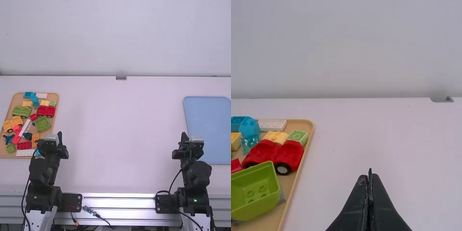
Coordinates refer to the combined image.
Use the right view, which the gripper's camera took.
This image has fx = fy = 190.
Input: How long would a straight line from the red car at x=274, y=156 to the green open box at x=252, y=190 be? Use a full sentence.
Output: A string stretched from the red car at x=274, y=156 to the green open box at x=252, y=190 would measure 6.8 cm.
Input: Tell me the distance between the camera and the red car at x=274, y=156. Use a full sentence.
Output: The camera is separated from the red car at x=274, y=156 by 34.0 cm.
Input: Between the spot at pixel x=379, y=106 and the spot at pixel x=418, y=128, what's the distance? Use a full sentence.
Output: In the real scene, the spot at pixel x=379, y=106 and the spot at pixel x=418, y=128 are separated by 13.2 cm, point to point.
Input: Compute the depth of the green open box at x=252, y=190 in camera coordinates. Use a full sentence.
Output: Seen from the camera, the green open box at x=252, y=190 lies at a depth of 28.3 cm.
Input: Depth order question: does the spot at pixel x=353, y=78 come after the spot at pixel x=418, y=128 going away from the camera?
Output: yes
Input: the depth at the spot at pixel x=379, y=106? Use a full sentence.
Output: The spot at pixel x=379, y=106 has a depth from the camera of 51.4 cm.
